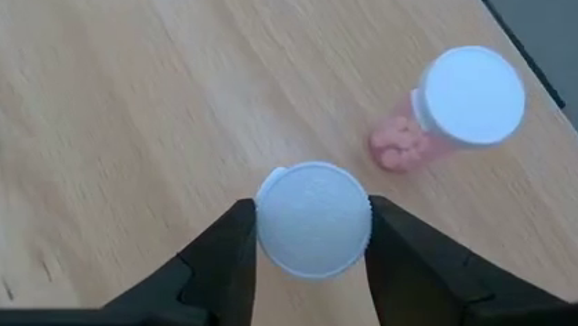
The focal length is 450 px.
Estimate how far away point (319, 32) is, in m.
0.182
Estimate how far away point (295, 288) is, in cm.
16.1
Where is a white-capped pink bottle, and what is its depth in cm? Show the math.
Location: (313, 218)
Endpoints: (309, 161), (319, 278)
Apparent size = sqrt((319 - 309)^2 + (278 - 161)^2) = 117 px
Physical size: about 2.6 cm
Depth = focal length * physical size / apparent size = 450 * 2.6 / 117 = 10.0 cm
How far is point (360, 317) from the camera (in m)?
0.160
